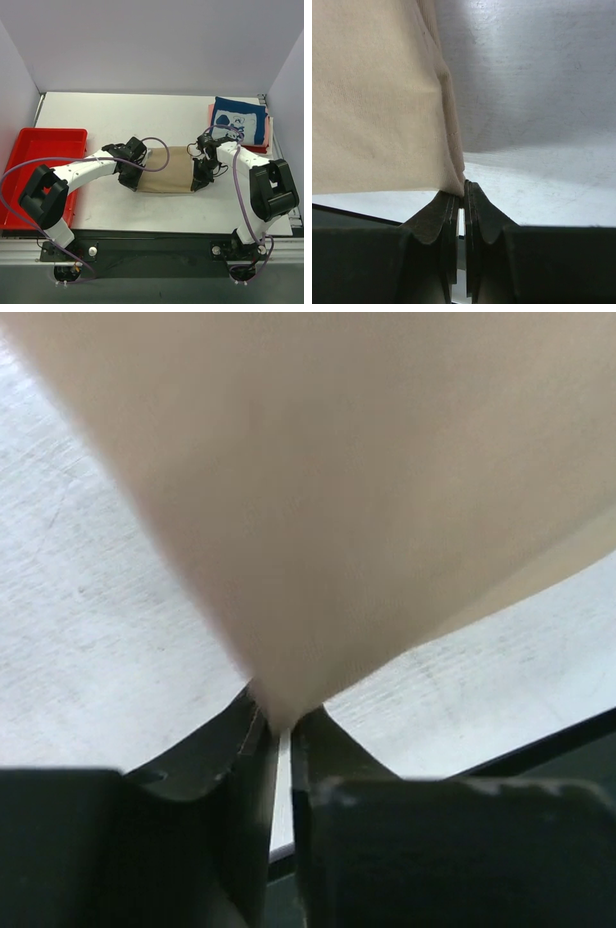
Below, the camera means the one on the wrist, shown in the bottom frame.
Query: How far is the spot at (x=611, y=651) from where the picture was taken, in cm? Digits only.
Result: 23.1
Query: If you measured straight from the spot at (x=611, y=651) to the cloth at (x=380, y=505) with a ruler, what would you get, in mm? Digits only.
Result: 141
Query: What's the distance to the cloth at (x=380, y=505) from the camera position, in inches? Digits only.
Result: 6.6
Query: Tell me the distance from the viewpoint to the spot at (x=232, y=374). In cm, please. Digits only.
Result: 13.8
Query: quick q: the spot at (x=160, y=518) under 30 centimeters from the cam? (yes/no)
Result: yes
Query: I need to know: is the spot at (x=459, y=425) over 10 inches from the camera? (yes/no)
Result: no
